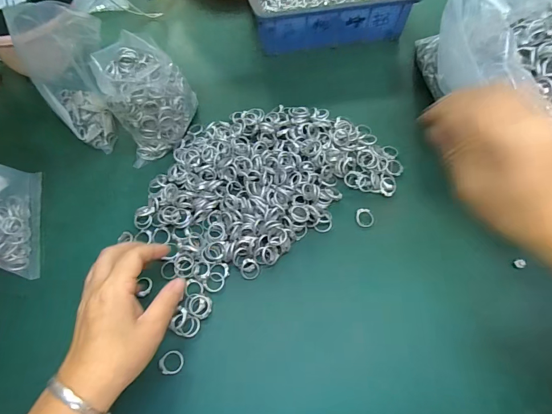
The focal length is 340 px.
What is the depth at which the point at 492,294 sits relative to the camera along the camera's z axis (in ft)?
1.120

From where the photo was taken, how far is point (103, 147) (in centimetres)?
43.7

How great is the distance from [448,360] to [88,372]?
314 millimetres

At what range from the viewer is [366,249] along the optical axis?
1.242 ft

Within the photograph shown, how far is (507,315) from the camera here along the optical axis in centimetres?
33.3

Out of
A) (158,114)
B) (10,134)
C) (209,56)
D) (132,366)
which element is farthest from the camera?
(209,56)

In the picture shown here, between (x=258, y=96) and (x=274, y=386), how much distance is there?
39.5cm

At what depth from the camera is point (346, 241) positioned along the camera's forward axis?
0.382 metres

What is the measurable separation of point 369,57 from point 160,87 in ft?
1.149

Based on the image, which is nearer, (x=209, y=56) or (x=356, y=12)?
(x=356, y=12)

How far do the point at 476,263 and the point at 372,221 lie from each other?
0.106 meters

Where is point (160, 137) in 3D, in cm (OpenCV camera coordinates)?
(-14.3, -8.5, 40.6)

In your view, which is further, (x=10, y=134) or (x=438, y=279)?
(x=10, y=134)

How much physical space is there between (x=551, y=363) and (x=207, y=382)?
306 millimetres

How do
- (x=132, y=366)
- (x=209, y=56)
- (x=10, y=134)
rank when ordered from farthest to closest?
1. (x=209, y=56)
2. (x=10, y=134)
3. (x=132, y=366)

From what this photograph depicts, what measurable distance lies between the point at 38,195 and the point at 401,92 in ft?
1.703

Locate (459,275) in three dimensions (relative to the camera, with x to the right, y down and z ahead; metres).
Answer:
(0.182, 0.068, 0.353)

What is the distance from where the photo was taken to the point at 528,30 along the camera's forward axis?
371 mm

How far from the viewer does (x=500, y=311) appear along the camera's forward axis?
33.6 cm

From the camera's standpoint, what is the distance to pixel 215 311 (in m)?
0.336

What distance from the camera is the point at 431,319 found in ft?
1.141

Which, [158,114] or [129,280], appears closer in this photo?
[129,280]

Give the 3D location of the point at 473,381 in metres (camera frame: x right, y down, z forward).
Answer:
(0.178, 0.159, 0.321)
